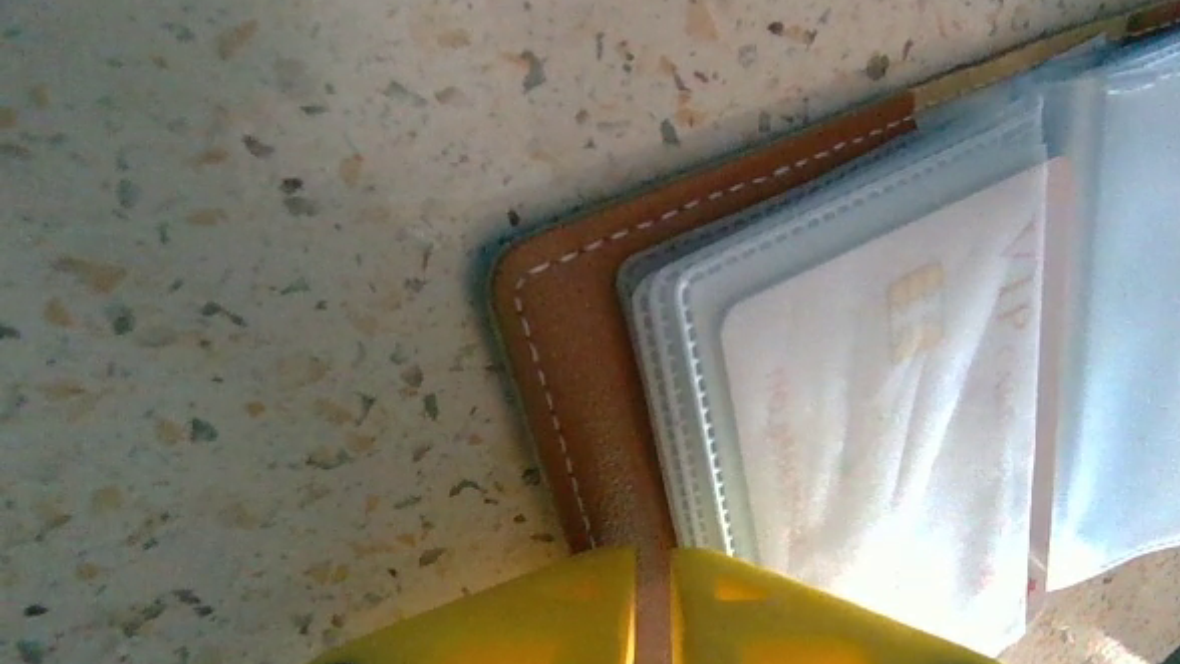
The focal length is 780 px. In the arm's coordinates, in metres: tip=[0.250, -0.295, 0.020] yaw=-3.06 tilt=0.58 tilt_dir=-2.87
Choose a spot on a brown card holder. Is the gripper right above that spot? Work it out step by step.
Brown card holder: pixel (554, 305)
Spot straight below the gripper: (614, 545)
Offset right in the picture: about -0.009 m
Offset up in the picture: about 0.037 m
Picture right, in the arm's axes = (cos(yaw), sin(yaw)) = (cos(-3.06), sin(-3.06)) = (-0.997, -0.082)
Picture up, in the arm's axes = (-sin(yaw), cos(yaw)) = (0.082, -0.997)
Move = offset right * picture right + offset up * picture up = -0.009 * (-0.997, -0.082) + 0.037 * (0.082, -0.997) = (0.012, -0.036) m
New position = tip + move = (0.250, -0.295) + (0.012, -0.036) = (0.262, -0.331) m
Distance to move = sqrt(0.012^2 + (-0.036)^2) = 0.038 m
Lined up (within 0.02 m)? 0.038 >= 0.02, so no
